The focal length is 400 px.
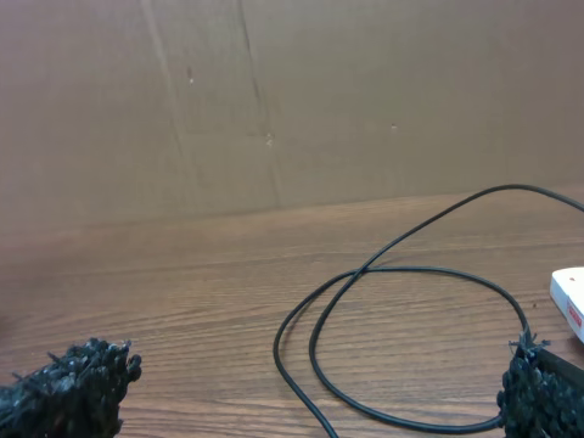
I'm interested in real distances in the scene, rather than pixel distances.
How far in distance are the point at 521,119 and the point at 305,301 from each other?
15.96 inches

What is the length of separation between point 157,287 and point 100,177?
306 mm

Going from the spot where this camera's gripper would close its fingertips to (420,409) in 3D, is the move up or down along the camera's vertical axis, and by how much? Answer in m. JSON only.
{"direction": "down", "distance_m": 0.104}

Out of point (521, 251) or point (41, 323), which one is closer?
point (521, 251)

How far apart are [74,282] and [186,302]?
206 millimetres

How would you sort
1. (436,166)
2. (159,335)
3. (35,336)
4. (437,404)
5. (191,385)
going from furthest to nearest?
(436,166), (35,336), (159,335), (191,385), (437,404)

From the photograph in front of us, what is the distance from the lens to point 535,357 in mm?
81

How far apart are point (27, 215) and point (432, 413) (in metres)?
0.795

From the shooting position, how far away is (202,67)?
60.1 centimetres

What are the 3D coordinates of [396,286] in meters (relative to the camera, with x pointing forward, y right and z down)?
(0.416, 0.112, 0.072)

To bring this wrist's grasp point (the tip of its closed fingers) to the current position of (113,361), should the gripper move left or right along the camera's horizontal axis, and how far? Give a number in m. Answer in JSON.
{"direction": "left", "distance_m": 0.047}

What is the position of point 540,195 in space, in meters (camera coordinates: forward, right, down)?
(0.529, 0.351, -0.033)

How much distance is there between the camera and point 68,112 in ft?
2.212

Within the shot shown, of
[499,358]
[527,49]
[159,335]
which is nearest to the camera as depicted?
[499,358]

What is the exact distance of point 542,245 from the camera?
42.7 cm

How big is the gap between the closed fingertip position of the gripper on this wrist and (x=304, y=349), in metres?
0.279

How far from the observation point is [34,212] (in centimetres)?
77.2

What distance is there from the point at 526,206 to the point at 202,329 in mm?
441

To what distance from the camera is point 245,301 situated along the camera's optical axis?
446 millimetres

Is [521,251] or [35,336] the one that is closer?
[521,251]

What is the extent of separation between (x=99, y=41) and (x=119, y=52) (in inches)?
1.34

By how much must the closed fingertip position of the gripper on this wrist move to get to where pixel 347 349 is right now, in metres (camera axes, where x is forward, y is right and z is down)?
(0.254, 0.043, 0.082)

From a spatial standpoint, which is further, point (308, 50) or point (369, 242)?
point (308, 50)

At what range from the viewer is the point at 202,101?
2.043 ft

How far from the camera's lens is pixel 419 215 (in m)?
0.549

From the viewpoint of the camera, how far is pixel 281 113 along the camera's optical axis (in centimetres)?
60.6

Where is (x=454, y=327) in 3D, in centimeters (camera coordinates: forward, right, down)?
(34.4, 14.6, 9.8)
